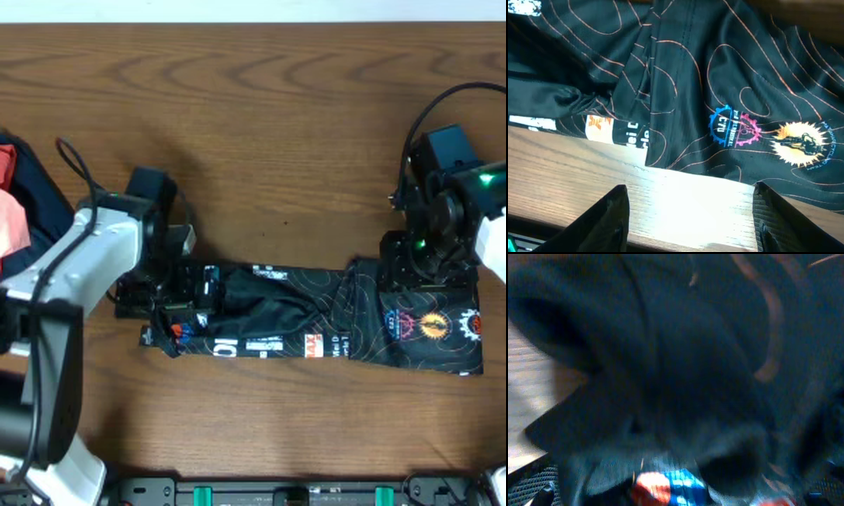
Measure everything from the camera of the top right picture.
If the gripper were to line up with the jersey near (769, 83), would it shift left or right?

right

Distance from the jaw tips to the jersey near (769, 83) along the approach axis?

7.4cm along the approach axis.

